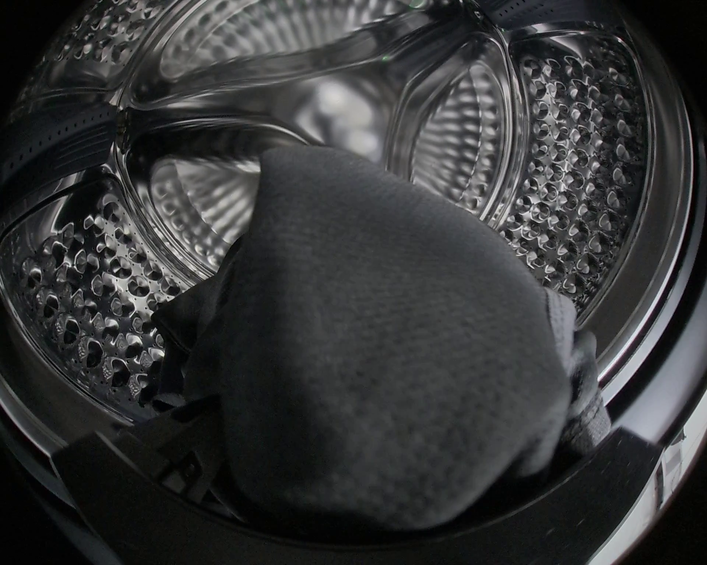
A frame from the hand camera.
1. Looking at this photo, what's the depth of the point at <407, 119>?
13.8 centimeters
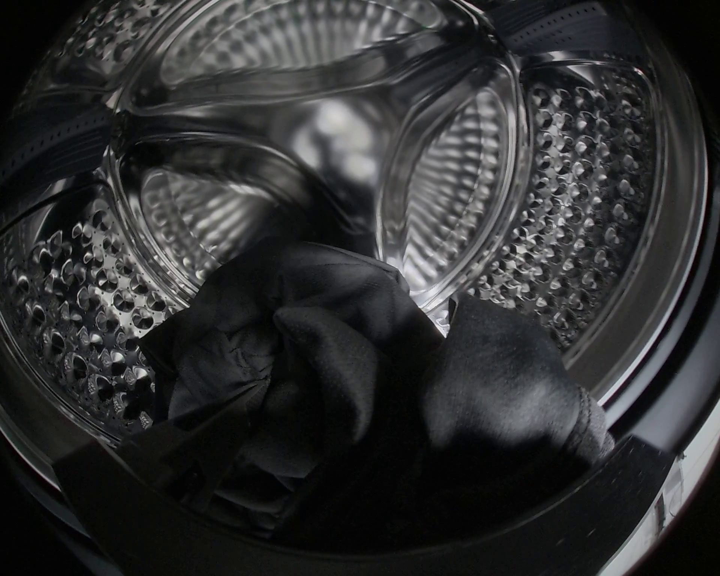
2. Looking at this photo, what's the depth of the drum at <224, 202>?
16.5 centimeters
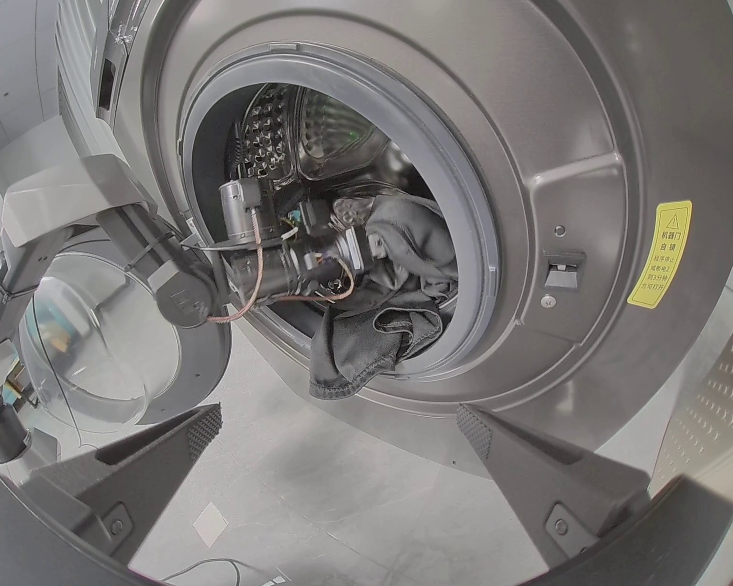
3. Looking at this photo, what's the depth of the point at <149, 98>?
14.3 centimeters
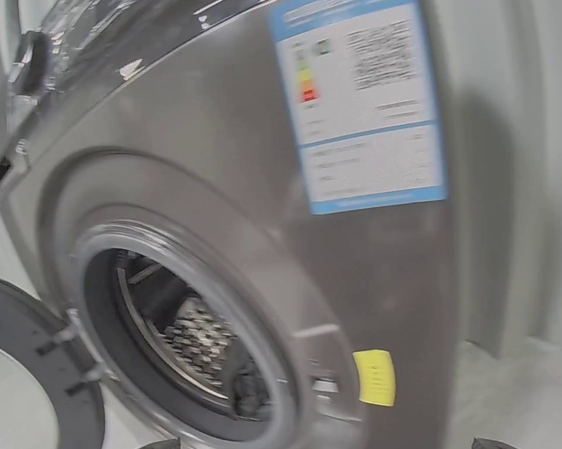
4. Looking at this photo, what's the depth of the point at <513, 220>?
55.1 centimeters
